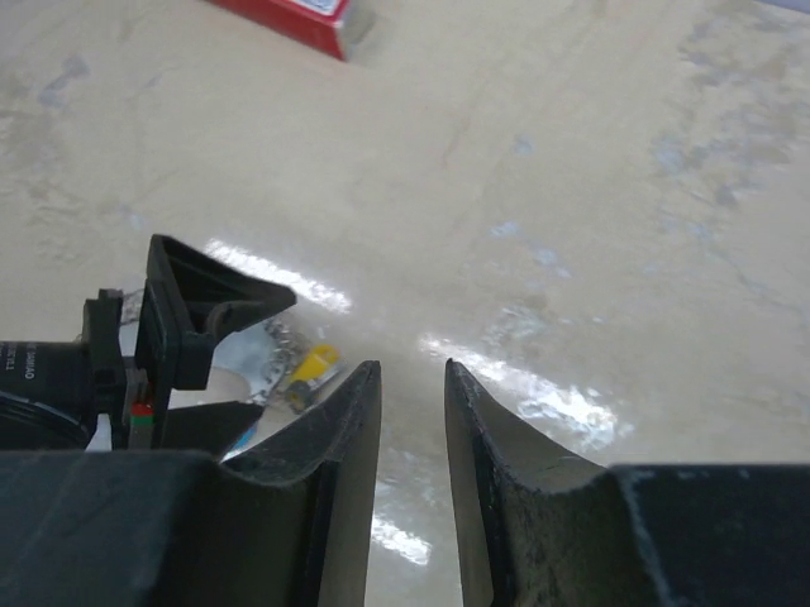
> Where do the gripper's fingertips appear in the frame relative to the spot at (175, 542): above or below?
Above
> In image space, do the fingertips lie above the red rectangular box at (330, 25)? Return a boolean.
False
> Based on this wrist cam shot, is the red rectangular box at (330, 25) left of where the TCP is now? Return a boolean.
True
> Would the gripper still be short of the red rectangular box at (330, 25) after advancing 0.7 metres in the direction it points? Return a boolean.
False
